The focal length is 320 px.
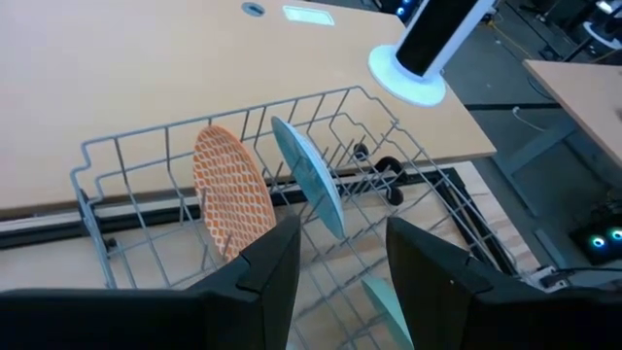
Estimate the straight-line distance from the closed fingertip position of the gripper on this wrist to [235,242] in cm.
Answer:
36.4

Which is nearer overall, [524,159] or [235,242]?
[235,242]

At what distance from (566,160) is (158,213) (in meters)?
3.310

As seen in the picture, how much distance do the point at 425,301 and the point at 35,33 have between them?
35.67 inches

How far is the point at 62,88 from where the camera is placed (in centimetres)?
60.1

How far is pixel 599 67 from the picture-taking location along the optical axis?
217.3 cm

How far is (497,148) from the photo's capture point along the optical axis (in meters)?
2.468

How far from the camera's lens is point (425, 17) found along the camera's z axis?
89.8cm

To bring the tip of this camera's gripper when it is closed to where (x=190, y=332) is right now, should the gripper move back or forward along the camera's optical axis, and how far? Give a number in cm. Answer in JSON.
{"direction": "back", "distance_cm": 7.4}

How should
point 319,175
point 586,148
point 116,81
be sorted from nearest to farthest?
1. point 319,175
2. point 116,81
3. point 586,148

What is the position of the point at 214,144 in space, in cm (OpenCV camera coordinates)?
(-13.0, -4.4, 41.0)

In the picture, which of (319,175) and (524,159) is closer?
(319,175)

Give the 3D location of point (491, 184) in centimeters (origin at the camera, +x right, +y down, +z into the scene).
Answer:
(123.5, 4.5, 218.2)

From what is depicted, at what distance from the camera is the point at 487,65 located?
3.220 meters

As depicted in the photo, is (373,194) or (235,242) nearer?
(235,242)

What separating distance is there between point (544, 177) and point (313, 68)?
2.406m

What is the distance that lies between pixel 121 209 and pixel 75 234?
0.070 metres

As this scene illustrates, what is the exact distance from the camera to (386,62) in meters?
1.054

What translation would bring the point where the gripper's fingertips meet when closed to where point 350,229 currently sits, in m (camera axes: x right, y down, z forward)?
(0.062, 0.085, 0.519)

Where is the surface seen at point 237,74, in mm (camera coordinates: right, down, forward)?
(-193, -261, 793)

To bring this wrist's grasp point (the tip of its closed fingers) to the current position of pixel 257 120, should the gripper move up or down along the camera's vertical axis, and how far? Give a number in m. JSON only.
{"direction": "up", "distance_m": 0.151}

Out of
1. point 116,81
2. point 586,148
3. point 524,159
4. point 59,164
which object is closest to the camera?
point 59,164

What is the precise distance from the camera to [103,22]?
2.420 feet

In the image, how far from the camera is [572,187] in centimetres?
251.2

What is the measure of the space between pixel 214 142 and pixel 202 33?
576 mm

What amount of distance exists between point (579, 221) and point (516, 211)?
621 mm

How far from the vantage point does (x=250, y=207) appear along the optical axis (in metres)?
0.387
